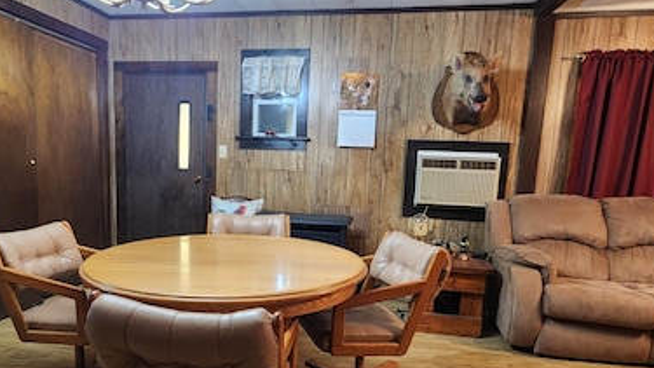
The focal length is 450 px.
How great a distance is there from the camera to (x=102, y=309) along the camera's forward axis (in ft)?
3.57

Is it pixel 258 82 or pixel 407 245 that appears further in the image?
pixel 258 82

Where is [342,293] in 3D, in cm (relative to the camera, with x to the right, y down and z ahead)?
(5, 43, 174)

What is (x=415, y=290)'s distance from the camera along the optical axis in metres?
1.87

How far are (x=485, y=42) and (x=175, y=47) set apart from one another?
2.70 m

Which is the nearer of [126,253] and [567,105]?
[126,253]

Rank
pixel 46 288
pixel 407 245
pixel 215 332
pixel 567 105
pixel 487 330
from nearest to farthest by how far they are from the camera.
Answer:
pixel 215 332 < pixel 46 288 < pixel 407 245 < pixel 487 330 < pixel 567 105

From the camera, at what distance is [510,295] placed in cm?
299

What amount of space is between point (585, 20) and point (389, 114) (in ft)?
5.42

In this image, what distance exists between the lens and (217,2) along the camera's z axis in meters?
3.87

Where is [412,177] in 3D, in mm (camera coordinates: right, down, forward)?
(720, -44, 4044)

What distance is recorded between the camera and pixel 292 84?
160 inches

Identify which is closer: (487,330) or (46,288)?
(46,288)

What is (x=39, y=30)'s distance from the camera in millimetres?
3338

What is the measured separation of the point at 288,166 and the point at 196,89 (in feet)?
3.69

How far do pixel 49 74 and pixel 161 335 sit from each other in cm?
319

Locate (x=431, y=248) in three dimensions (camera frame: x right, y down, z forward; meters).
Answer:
(0.44, 0.28, 1.97)

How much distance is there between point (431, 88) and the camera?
404cm

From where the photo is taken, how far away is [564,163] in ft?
13.1

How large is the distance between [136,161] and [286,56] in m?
1.74

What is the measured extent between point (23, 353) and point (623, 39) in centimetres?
485

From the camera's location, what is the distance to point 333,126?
410cm

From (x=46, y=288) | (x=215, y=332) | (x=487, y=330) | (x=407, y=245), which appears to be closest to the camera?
(x=215, y=332)
